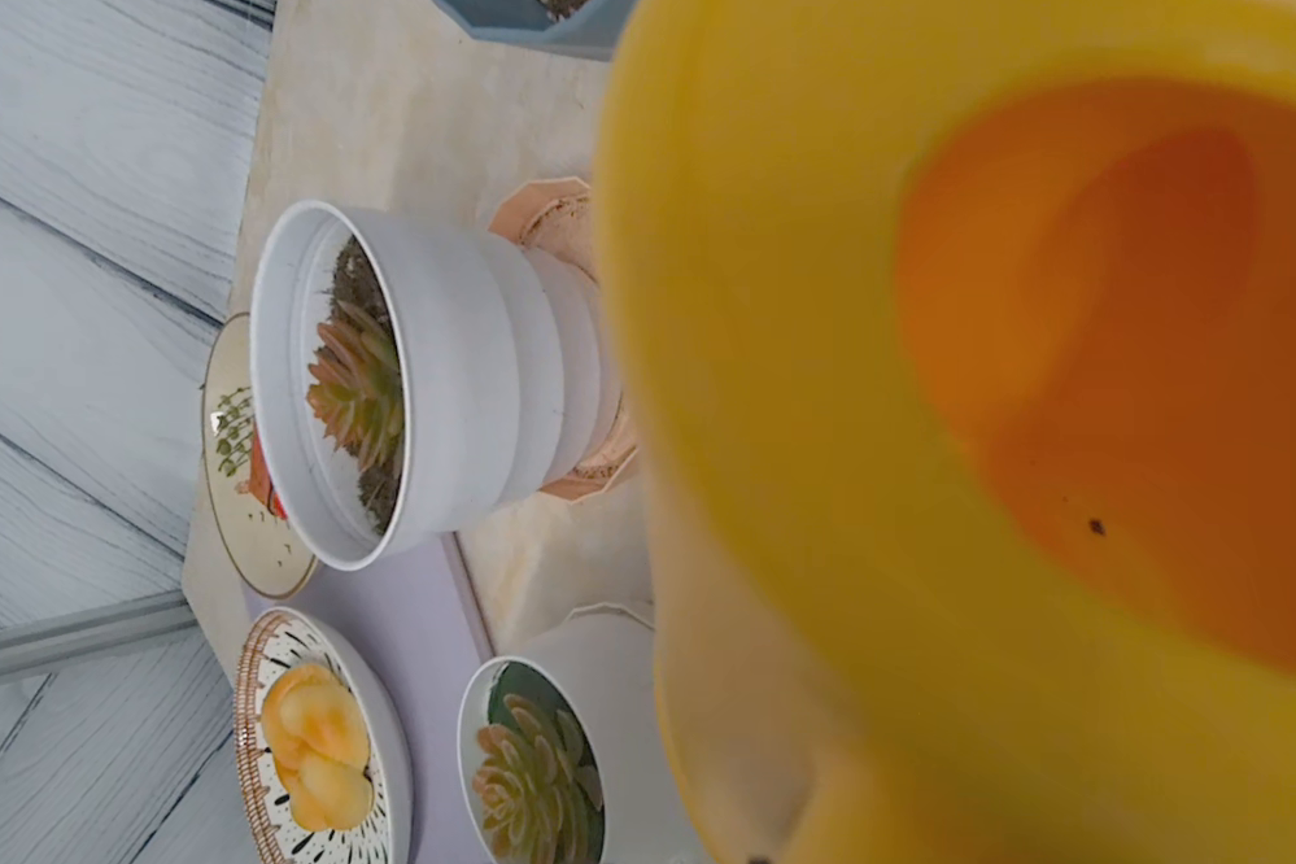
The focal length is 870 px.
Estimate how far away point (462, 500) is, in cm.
31.9
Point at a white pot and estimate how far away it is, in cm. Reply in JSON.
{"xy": [509, 372], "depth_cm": 31.7}
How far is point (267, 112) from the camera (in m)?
0.59
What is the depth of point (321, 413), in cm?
34.1
